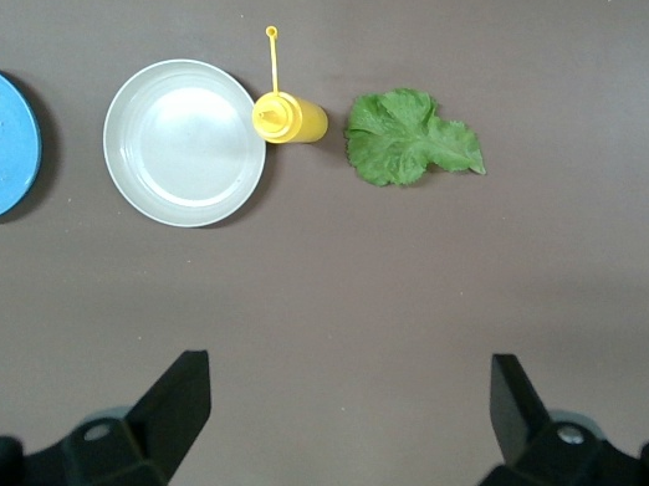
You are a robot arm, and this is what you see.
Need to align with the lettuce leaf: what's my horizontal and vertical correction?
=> Shift 1.0 inches to the right and 3.1 inches up.
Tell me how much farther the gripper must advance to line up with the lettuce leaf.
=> 16.4 inches along the approach axis.
